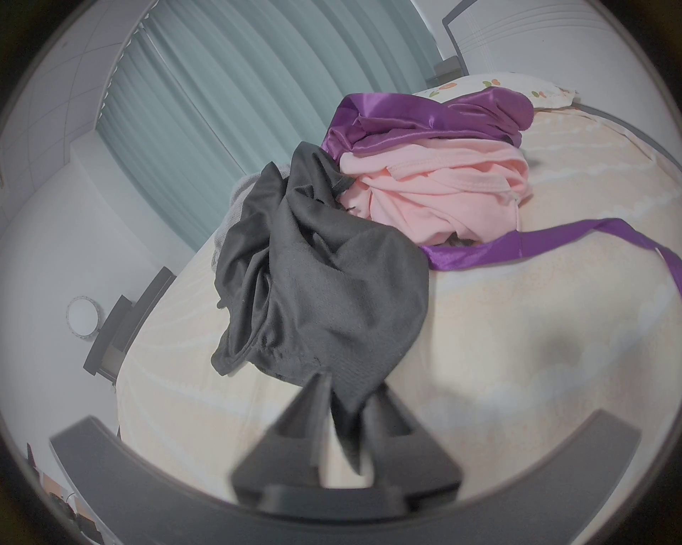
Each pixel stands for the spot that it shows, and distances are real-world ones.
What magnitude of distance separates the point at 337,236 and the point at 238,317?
0.443 ft

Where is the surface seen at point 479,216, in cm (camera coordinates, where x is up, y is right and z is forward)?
(3.6, 8.9, 9.9)

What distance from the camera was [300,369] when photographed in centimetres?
10.6

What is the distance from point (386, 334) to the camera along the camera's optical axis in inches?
3.59

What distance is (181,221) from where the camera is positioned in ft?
6.011

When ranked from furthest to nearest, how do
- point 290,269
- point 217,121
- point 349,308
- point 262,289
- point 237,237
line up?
1. point 217,121
2. point 237,237
3. point 262,289
4. point 290,269
5. point 349,308

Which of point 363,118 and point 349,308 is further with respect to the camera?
point 363,118

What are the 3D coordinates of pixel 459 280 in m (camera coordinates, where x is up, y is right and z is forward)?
(-0.005, 0.077, 0.107)

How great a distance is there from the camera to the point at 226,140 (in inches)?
45.31

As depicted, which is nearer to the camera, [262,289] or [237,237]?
[262,289]

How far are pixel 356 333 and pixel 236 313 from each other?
0.486 ft

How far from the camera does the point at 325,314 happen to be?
0.351 feet

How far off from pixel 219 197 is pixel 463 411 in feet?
6.991

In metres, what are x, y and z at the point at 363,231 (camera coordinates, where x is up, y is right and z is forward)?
(0.030, 0.016, 0.128)

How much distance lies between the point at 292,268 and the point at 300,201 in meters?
0.074

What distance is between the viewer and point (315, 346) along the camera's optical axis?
0.100m

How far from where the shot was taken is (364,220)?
134mm

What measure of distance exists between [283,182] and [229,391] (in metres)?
0.271

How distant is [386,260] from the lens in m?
0.117

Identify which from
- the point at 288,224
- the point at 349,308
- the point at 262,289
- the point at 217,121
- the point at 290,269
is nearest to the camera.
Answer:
the point at 349,308

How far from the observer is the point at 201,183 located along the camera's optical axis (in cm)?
145.2

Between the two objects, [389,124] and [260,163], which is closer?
[389,124]
